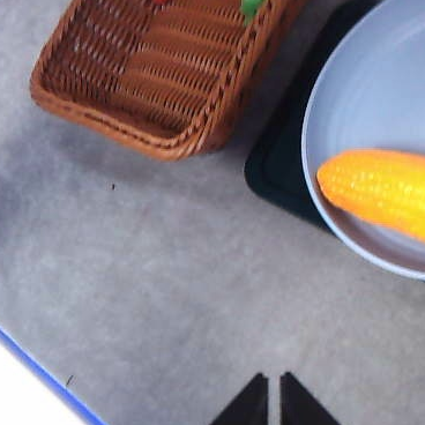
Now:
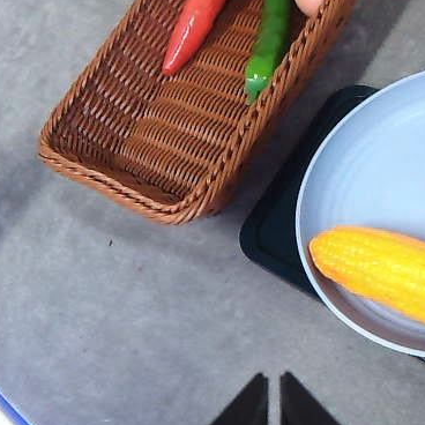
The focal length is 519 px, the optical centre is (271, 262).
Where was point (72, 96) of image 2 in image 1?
[61, 32]
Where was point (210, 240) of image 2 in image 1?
[214, 177]
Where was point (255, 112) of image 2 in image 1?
[253, 32]
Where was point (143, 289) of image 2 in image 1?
[149, 231]
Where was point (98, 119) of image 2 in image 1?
[91, 55]
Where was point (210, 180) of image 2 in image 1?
[209, 110]
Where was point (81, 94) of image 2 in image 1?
[70, 28]
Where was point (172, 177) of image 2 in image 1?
[171, 112]
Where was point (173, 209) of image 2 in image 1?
[173, 143]
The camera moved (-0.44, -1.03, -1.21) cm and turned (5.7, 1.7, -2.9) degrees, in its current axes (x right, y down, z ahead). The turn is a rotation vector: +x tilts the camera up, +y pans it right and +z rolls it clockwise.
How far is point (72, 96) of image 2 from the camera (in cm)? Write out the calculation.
In image 1: (61, 32)
Lens distortion: small
Without the rotation = (61, 32) rotated by (-5.7, -1.7, 2.9) degrees = (62, 79)
Disparity in y = 79 - 96 = -17 px
Pixels from centre = 79 - 262 = -183 px
Depth = (focal length * move down - pixels from centre * move ahead) / disparity = (519 * (-1.03) - (-183) * (-1.21)) / (-17) = (-534.57 - 221.43) / (-17) = -756 / (-17) = 44.5 cm
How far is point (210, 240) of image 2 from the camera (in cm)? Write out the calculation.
In image 1: (214, 177)
Lens distortion: small
Without the rotation = (214, 177) rotated by (-5.7, -1.7, 2.9) degrees = (202, 226)
Disparity in y = 226 - 240 = -14 px
Pixels from centre = 226 - 262 = -36 px
Depth = (focal length * move down - pixels from centre * move ahead) / disparity = (519 * (-1.03) - (-36) * (-1.21)) / (-14) = (-534.57 - 43.56) / (-14) = -578.13 / (-14) = 41.3 cm
